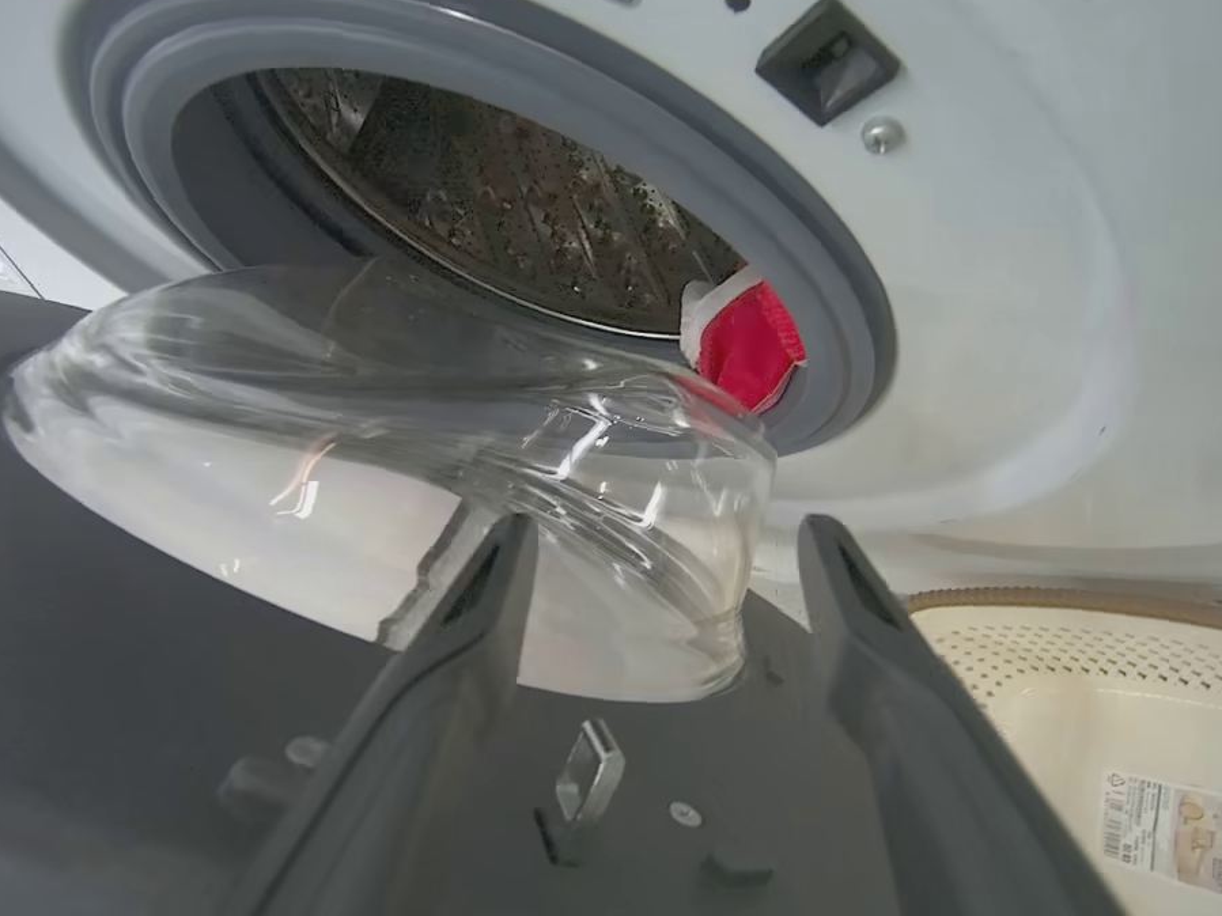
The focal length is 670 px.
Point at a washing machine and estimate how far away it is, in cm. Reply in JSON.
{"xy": [1067, 277], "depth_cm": 18.3}
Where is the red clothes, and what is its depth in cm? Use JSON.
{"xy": [749, 345], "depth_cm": 36.3}
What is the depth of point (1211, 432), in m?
0.21
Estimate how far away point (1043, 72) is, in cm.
12.9
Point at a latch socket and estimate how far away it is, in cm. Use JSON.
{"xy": [825, 60], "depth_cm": 14.4}
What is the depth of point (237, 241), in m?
0.32
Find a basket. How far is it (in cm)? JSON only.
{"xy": [1137, 700], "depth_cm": 44.5}
